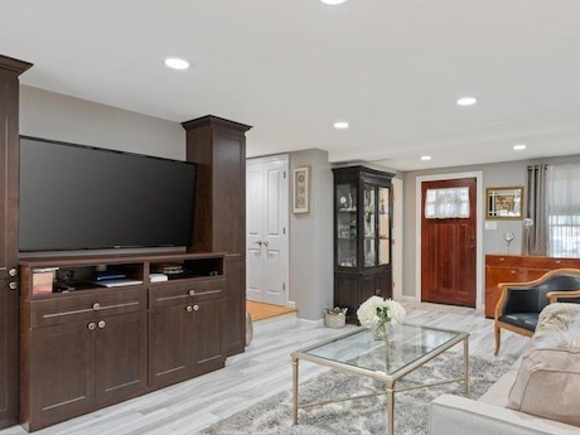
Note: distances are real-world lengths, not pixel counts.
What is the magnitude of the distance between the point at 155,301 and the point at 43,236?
871 mm

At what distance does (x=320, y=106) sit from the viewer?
331 cm

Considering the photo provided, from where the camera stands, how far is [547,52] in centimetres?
216

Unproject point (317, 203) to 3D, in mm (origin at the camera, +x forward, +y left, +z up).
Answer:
(4971, -364, 170)

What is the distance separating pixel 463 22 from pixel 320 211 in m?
3.27

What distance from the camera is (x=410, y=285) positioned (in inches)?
249

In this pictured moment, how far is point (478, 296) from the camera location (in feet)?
18.1

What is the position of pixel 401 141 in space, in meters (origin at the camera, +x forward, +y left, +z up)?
(4.44, -1.31, 0.87)

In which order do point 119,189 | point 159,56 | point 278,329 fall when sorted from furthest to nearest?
1. point 278,329
2. point 119,189
3. point 159,56

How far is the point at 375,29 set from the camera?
2021 millimetres

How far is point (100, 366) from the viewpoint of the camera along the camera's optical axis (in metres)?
2.75

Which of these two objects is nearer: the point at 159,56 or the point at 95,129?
the point at 159,56

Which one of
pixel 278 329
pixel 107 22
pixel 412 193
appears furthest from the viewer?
pixel 412 193

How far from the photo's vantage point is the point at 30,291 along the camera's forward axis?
8.35ft

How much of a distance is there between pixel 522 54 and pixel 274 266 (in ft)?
12.8

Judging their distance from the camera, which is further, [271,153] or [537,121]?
[271,153]

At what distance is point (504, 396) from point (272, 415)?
4.92 ft

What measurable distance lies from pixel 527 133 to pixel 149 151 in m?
3.60

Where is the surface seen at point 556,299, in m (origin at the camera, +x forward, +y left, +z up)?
(3.40, -2.54, -0.78)

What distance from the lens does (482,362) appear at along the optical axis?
3.28 meters

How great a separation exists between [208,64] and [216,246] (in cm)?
171

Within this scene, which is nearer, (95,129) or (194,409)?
(194,409)

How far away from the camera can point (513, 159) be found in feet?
16.9
